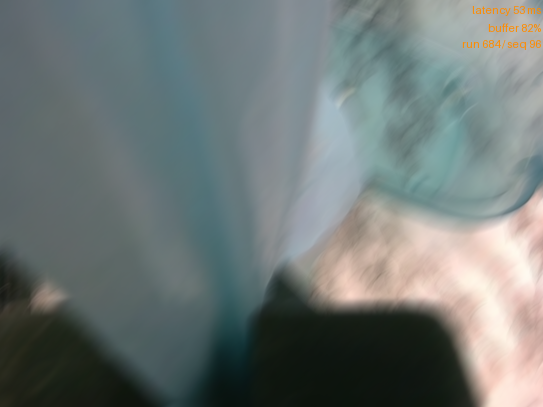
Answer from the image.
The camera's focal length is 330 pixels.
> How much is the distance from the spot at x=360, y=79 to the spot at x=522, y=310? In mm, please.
294
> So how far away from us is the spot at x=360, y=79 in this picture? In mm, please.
375
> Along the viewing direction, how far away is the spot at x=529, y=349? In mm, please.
320
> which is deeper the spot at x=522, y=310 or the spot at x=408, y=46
spot at x=408, y=46
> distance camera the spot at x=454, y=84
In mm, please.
381
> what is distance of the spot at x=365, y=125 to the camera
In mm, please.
362
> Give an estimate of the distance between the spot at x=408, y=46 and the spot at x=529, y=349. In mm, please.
345
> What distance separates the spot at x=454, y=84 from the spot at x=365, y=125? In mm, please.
123
